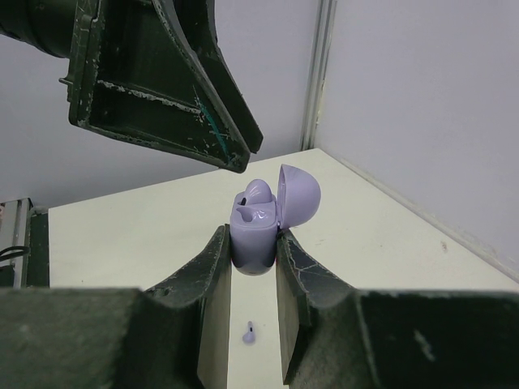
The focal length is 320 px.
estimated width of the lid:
1.8cm
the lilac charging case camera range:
13.5cm
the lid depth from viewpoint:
13.0cm
